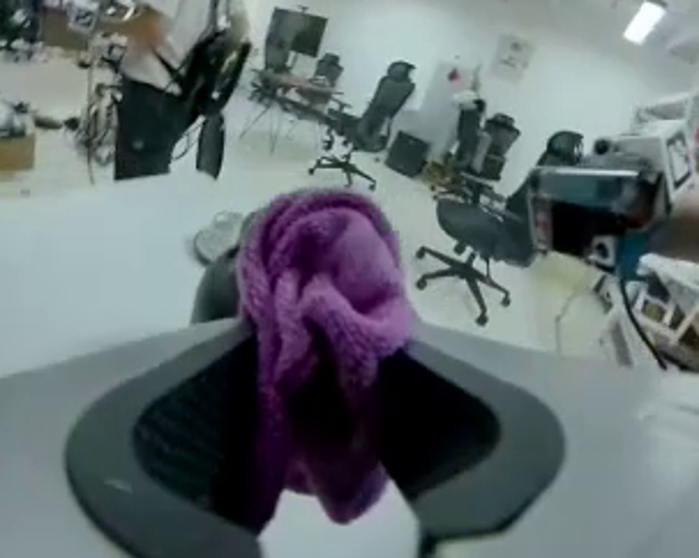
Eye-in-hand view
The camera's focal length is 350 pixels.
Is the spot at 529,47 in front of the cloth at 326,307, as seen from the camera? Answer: No.
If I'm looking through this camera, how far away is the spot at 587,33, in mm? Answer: Approximately 3350 millimeters.
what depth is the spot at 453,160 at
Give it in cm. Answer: Approximately 358.4 centimeters.
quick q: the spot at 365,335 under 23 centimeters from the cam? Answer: Yes.
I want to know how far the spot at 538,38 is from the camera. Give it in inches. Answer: Approximately 141.8 inches.
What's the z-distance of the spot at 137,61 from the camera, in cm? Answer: Approximately 75.8 centimeters.
